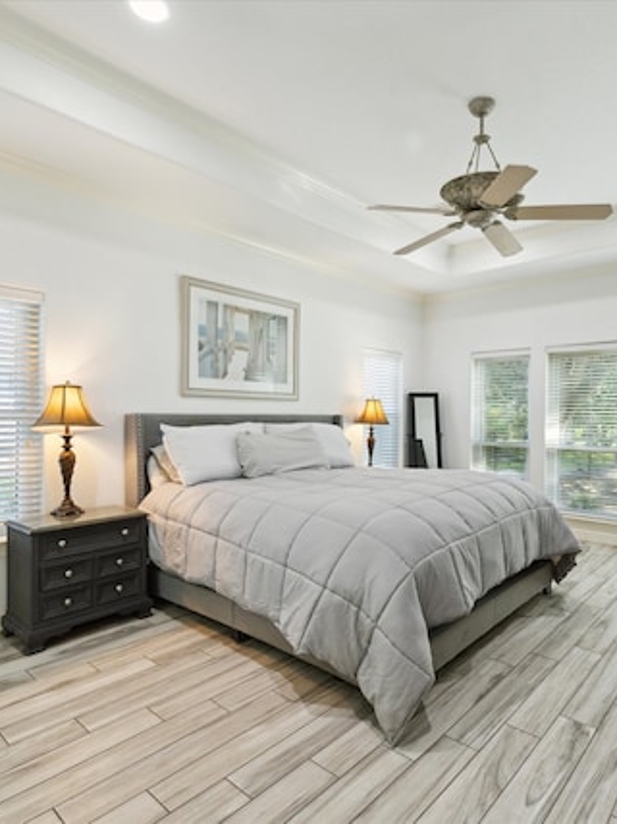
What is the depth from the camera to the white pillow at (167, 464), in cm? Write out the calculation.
Edge pixels: (157, 444), (178, 483)
Actual size across the view ≈ 30.7 cm
Size in the image = √((178 - 157)² + (483 - 444)²) = 44 px
Focal length ≈ 500 px
Distance = focal length · actual size / size in the image = 500 · 30.7 / 44 = 348.9 cm
